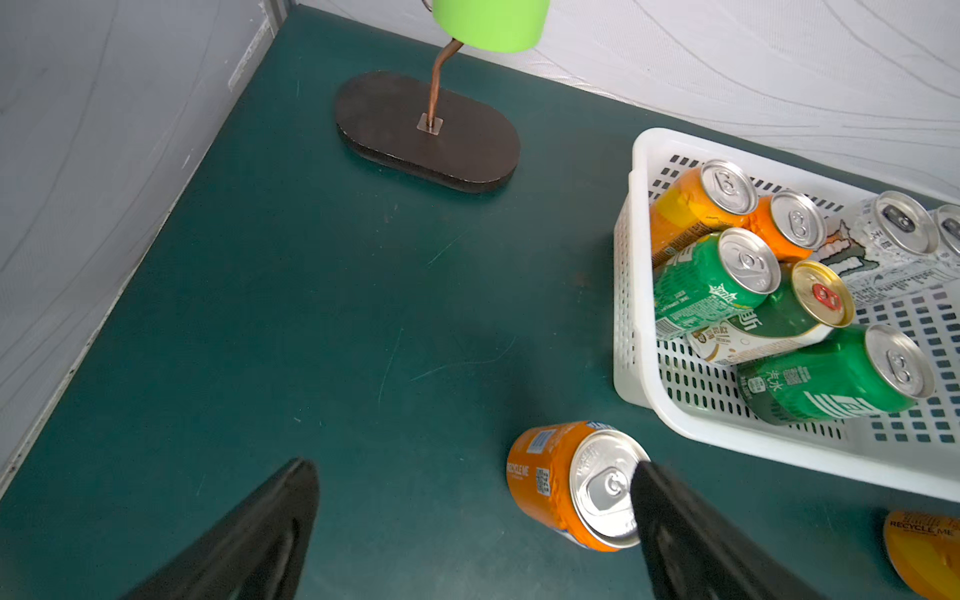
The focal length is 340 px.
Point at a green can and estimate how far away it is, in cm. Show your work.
Pixel: (715, 282)
Endpoints: (696, 241), (724, 318)
Size in pixels = sqrt((724 - 696)**2 + (318 - 241)**2) = 82 px
True size ~ 6.2 cm
Depth = focal length * true size / size in pixels = 340 * 6.2 / 82 = 25.7 cm
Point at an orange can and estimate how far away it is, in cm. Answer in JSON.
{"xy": [571, 463], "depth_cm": 18.5}
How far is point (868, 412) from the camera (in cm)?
25.6
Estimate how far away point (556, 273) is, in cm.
36.3
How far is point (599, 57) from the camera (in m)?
0.453
